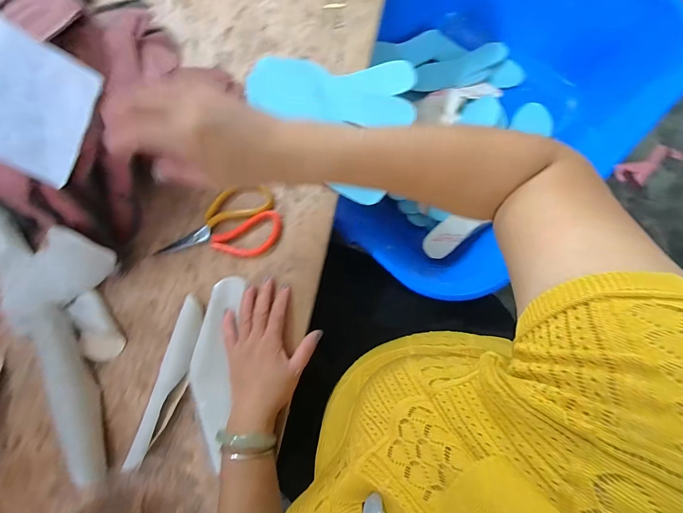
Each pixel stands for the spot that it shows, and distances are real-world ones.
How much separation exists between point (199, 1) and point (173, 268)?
17.11 inches

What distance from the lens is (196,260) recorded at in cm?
47.3

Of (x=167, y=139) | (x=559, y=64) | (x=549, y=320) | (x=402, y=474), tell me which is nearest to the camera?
(x=549, y=320)

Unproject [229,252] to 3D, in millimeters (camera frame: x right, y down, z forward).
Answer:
(-159, -6, 464)

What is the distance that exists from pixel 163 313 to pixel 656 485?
510mm

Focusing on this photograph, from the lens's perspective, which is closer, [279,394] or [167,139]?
[167,139]

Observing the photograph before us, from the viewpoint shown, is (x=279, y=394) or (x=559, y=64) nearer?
(x=279, y=394)

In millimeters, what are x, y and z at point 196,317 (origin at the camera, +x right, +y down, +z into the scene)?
(-199, 83, 449)

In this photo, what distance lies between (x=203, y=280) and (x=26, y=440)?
34.9 centimetres

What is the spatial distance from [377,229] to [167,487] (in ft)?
1.596

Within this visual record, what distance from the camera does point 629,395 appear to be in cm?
13.5

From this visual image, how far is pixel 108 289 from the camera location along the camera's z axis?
47.4 centimetres

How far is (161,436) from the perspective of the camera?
0.436 m

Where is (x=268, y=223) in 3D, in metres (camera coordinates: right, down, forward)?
(-0.102, -0.046, 0.456)

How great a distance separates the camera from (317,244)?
0.440 meters

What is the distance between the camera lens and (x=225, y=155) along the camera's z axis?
250 mm

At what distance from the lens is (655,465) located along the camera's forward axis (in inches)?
4.65

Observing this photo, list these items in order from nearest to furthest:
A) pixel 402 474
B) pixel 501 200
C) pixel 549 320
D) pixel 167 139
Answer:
1. pixel 549 320
2. pixel 402 474
3. pixel 167 139
4. pixel 501 200

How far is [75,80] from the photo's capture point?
329mm

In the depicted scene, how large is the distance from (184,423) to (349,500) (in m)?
0.297

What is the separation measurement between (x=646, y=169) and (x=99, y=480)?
60.11 inches

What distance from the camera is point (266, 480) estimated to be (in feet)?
1.243

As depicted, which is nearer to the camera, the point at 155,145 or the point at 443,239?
the point at 155,145
